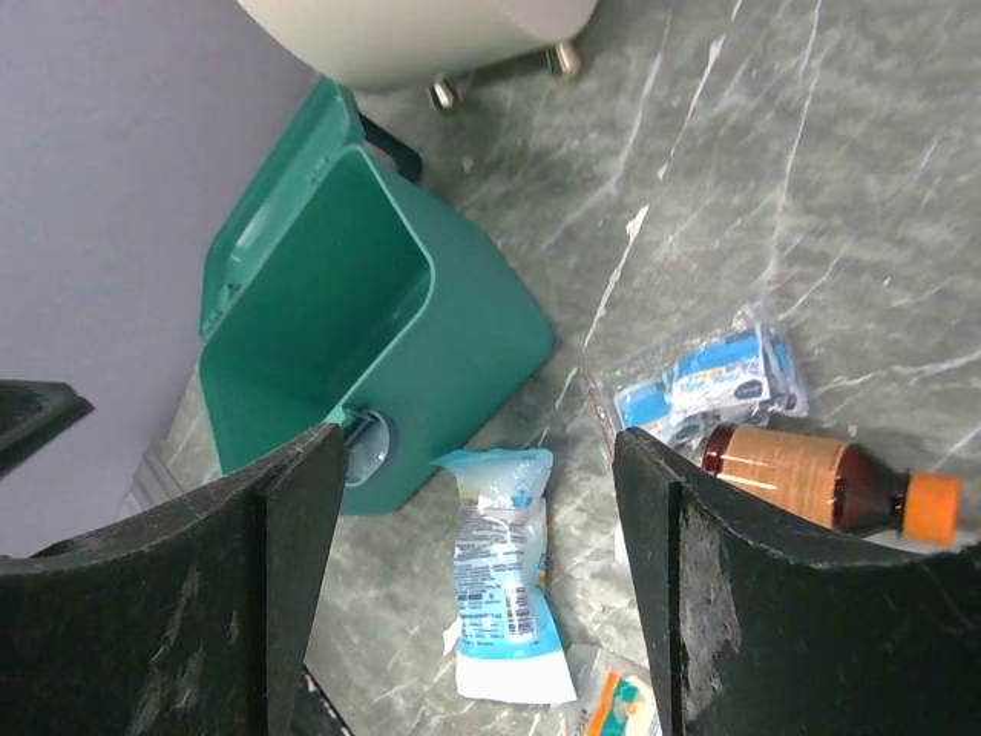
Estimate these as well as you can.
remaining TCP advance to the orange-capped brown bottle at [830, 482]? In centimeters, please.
4.0 centimeters
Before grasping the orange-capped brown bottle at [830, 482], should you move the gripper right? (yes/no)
yes
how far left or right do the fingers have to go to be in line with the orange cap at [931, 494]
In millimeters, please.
right 173 millimeters
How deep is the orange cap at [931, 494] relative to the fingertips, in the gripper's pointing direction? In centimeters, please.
2.9 centimeters
